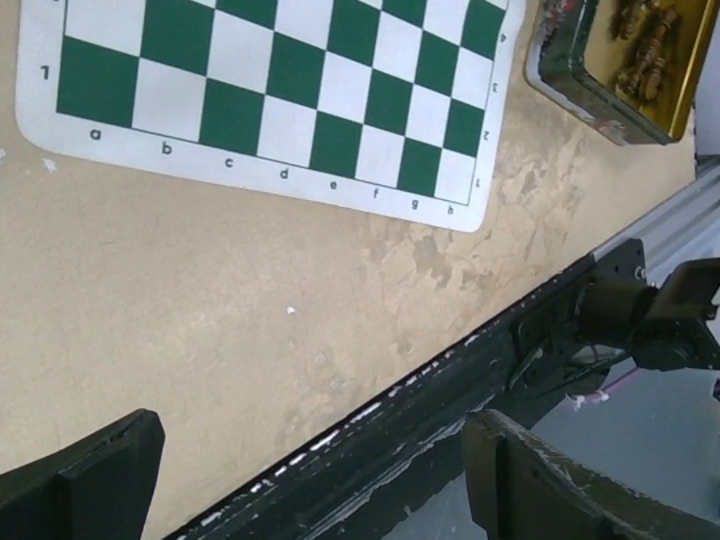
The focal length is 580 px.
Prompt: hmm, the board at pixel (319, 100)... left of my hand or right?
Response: left

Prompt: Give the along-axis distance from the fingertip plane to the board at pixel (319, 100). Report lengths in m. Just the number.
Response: 0.271

